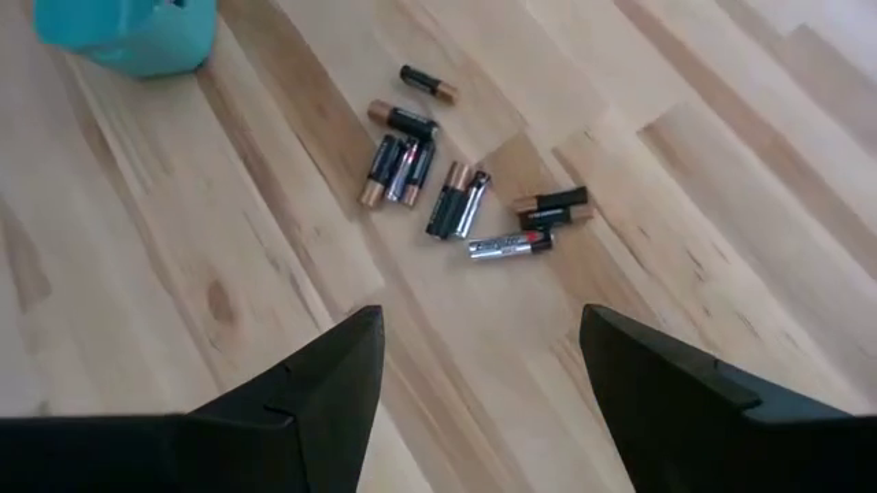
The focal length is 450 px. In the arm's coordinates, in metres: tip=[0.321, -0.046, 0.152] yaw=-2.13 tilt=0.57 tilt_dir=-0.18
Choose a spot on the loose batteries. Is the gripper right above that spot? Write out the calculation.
Loose batteries: at (459, 199)
Where the gripper would land: (528, 324)
Offset right in the picture: about -0.038 m
Offset up in the picture: about 0.076 m
Picture right, in the arm's axes = (cos(yaw), sin(yaw)) = (cos(-2.13), sin(-2.13)) = (-0.531, -0.848)
Picture up, in the arm's axes = (-sin(yaw), cos(yaw)) = (0.848, -0.531)
Move = offset right * picture right + offset up * picture up = -0.038 * (-0.531, -0.848) + 0.076 * (0.848, -0.531) = (0.085, -0.008) m
New position = tip + move = (0.321, -0.046) + (0.085, -0.008) = (0.406, -0.054) m
Distance to move = sqrt(0.085^2 + (-0.008)^2) = 0.085 m
Lined up (within 0.02 m)? 0.085 >= 0.02, so no
